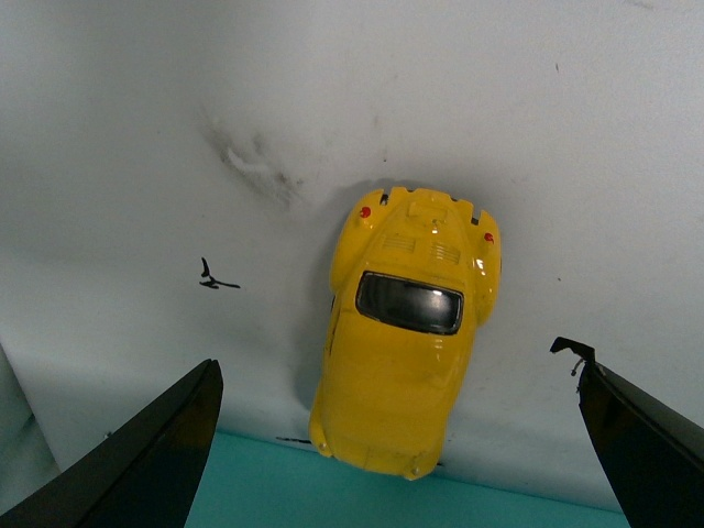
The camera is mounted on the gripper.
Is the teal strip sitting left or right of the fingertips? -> left
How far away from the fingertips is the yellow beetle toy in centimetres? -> 1.0
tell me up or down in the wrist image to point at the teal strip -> down
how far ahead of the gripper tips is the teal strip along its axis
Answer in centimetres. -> 2.4
